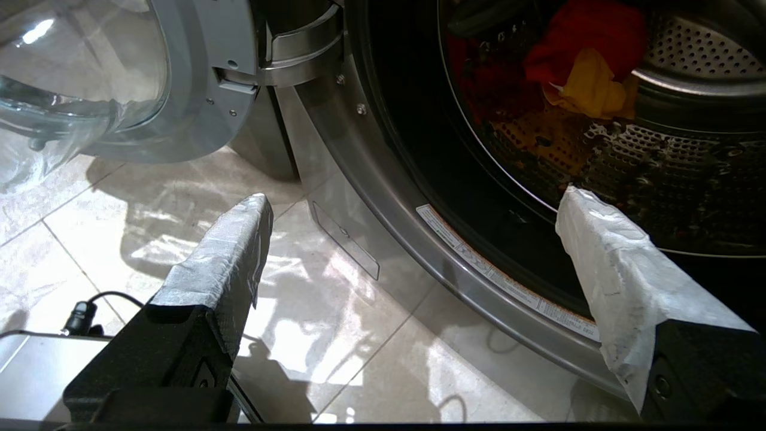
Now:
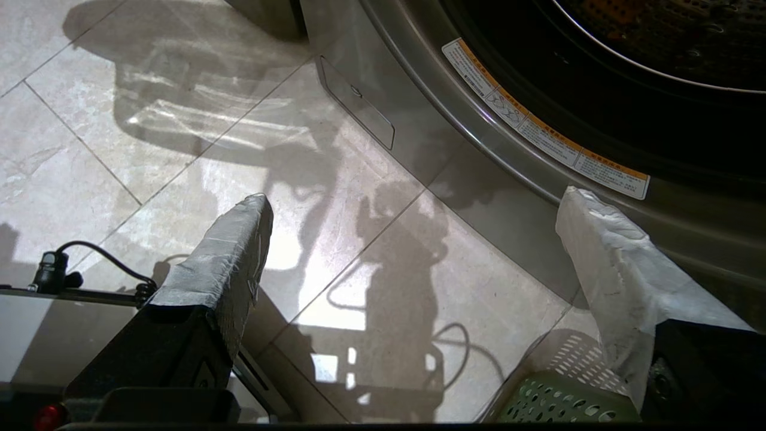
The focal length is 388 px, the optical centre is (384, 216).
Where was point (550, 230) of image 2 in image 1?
[526, 363]
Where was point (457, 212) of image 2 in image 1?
[442, 338]
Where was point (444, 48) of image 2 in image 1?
[417, 208]
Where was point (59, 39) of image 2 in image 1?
[81, 183]
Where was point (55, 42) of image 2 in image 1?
[77, 185]
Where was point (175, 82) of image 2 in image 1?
[180, 219]
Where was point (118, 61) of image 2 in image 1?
[131, 201]
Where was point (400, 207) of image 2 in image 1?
[387, 333]
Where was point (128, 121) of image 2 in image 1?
[132, 255]
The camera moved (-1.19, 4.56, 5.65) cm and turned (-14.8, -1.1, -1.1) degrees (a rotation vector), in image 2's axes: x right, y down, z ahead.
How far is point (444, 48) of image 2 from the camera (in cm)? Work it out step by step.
Same point in image 1: (417, 208)
Lens distortion: small
With the camera's turn undone = (417, 208) rotated by (14.8, 1.1, 1.1) degrees = (427, 106)
Shift in y = 106 - 48 = 58 px
Pixels from centre = 106 - 216 = -110 px
Depth = (focal length × move down - pixels from centre × move ahead) / shift = (388 × 4.56 - (-110) × 5.65) / 58 = (1769.28 - (-621.5)) / 58 = 2390.78 / 58 = 41.2 cm
